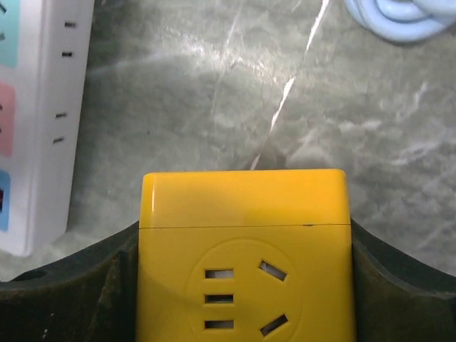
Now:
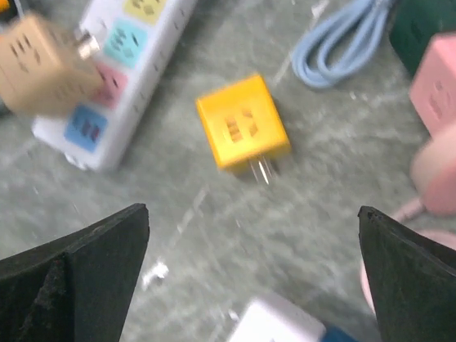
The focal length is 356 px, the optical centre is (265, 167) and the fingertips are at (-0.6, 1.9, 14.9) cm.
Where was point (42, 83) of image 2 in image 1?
out of view
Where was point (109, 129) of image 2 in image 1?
[16, 191]
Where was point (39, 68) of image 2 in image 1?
out of view
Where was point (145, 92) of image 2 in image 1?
[59, 108]
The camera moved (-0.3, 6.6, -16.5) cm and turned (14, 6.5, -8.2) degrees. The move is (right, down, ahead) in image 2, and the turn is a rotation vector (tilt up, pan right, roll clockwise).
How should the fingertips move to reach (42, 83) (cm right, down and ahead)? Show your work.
Match in image 1: out of view, so can't triangulate
Depth by eye ≈ 26.3 cm
Right of the camera ≈ -16.7 cm
Down from the camera ≈ -6.3 cm
From the fingertips = (right, down, depth) - fingertips = (-16.7, -6.3, 26.3) - (-0.6, 1.9, 14.9) = (-16.1, -8.2, 11.4) cm
Between the fingers? no
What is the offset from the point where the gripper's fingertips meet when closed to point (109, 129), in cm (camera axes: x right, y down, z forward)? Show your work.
Match in image 1: (16, 191)
Lens distortion: small
Without the rotation = (16, 191) rotated by (-14, -6.5, 8.2) degrees = (-68, 243)
Disparity in x = -68 - 109 = -177 px
Pixels from centre = -68 - 265 = -333 px
Depth = (focal length × move right - pixels from centre × move ahead) / disparity = (356 × (-0.3) - (-333) × (-16.5)) / (-177) = (-106.8 - 5494.5) / (-177) = -5601.3 / (-177) = 31.6 cm
Right of the camera ≈ -14.0 cm
Down from the camera ≈ -3.4 cm
From the fingertips = (right, down, depth) - fingertips = (-14.0, -3.4, 31.6) - (-0.6, 1.9, 14.9) = (-13.4, -5.3, 16.7) cm
Between the fingers? no
